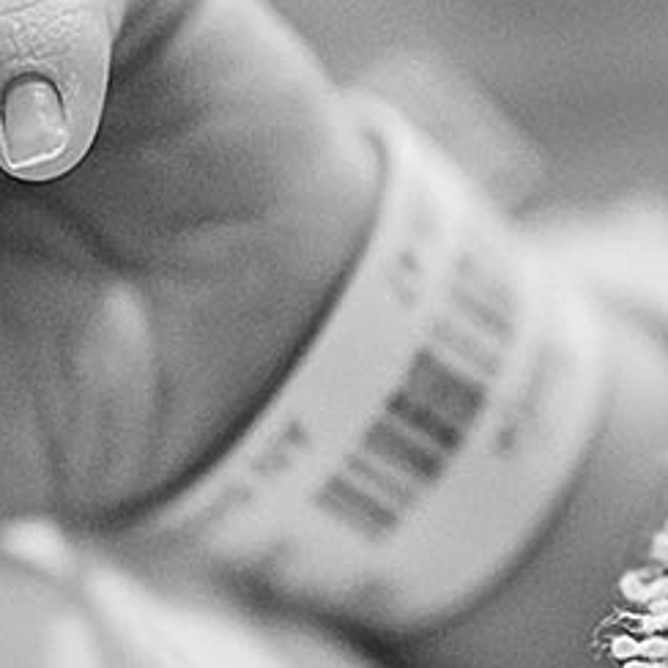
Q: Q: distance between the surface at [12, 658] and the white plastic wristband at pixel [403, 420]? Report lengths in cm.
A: ~3.2 centimeters
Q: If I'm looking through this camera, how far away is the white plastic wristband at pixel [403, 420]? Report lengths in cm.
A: ~24.4 centimeters
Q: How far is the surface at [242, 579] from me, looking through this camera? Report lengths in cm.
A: ~24.7 centimeters
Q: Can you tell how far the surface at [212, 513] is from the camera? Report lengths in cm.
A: ~24.3 centimeters
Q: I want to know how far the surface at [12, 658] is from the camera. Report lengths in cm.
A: ~23.4 centimeters
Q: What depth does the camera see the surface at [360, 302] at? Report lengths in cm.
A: ~24.3 centimeters
